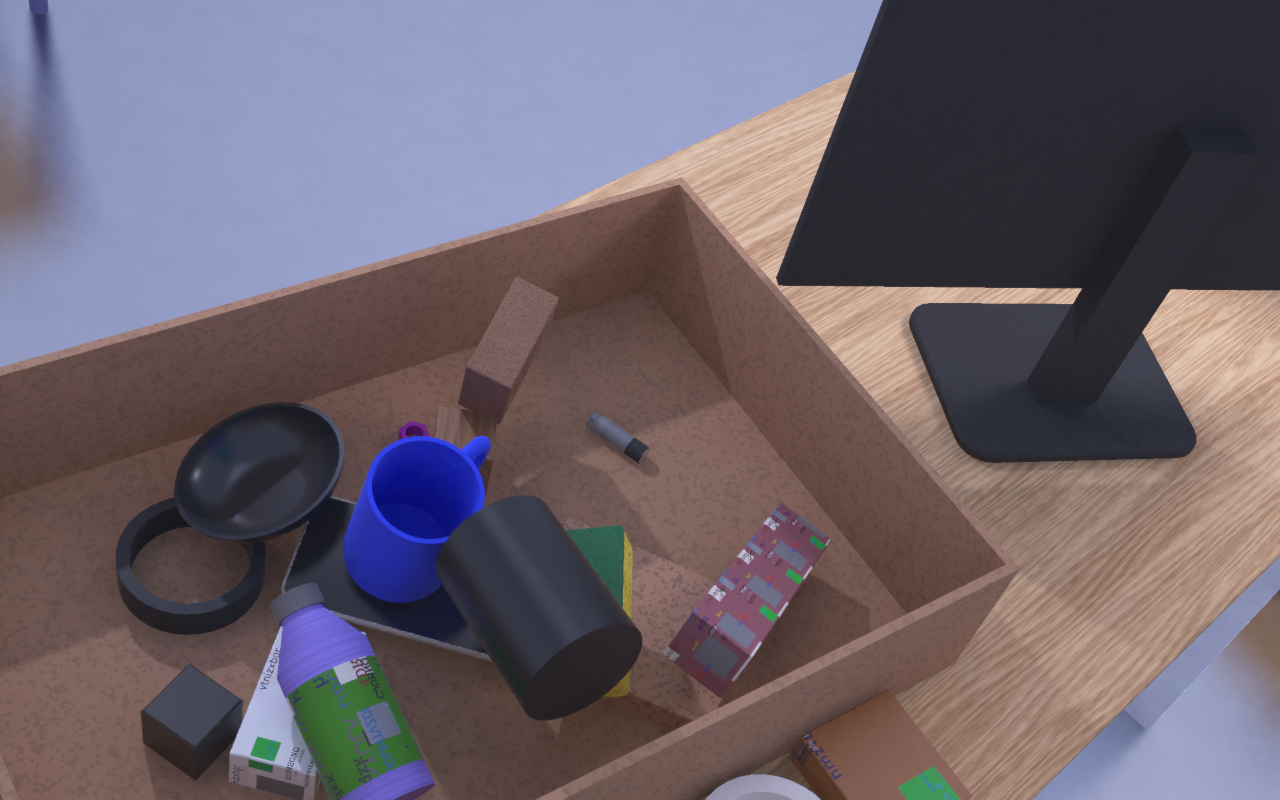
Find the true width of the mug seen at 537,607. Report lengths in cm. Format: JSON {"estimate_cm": 7.4}
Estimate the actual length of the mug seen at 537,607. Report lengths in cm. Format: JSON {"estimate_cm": 12.6}
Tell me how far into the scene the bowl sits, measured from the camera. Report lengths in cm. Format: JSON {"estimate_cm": 100.9}
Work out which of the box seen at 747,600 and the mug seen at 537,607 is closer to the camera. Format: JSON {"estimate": "mug"}
